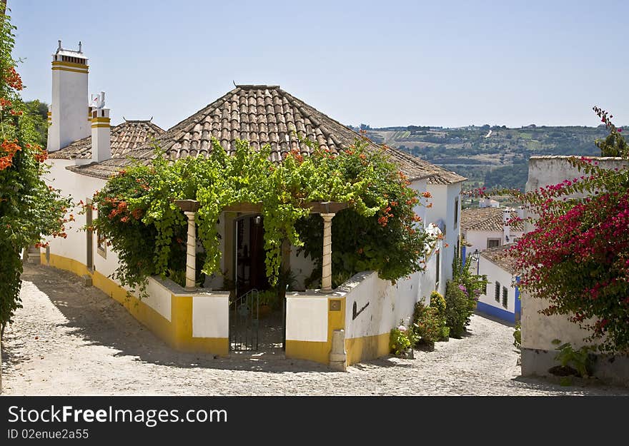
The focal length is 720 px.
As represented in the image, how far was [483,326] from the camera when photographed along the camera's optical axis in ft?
97.3

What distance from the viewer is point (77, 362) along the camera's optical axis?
1063cm

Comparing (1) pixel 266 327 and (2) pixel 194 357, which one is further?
(1) pixel 266 327

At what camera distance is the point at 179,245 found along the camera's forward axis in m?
13.0

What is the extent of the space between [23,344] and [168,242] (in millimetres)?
2842

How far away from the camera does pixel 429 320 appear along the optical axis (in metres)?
18.0

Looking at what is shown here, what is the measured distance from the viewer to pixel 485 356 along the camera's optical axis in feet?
56.6

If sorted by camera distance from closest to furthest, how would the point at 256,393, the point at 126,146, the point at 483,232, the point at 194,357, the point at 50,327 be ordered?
the point at 256,393 < the point at 194,357 < the point at 50,327 < the point at 126,146 < the point at 483,232

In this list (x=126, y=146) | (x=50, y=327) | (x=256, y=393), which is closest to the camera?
(x=256, y=393)

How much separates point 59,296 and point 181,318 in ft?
20.6

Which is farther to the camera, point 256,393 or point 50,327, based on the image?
point 50,327

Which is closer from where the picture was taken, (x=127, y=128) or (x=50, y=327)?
(x=50, y=327)

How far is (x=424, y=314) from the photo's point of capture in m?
18.2

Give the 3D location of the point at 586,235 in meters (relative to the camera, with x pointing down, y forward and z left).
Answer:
(0.17, 9.91, -3.72)

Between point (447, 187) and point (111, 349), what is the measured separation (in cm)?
1693

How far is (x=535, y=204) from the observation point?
11211 mm

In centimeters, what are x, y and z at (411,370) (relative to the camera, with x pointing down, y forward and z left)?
(248, 1221, -163)

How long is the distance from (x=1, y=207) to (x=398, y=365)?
7.10 m

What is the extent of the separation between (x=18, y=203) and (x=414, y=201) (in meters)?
7.12

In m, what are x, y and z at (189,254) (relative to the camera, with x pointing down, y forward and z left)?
(0.52, 11.96, 2.06)

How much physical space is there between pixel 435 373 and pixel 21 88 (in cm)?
768

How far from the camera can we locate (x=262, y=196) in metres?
11.5

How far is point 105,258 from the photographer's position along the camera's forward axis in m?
16.9
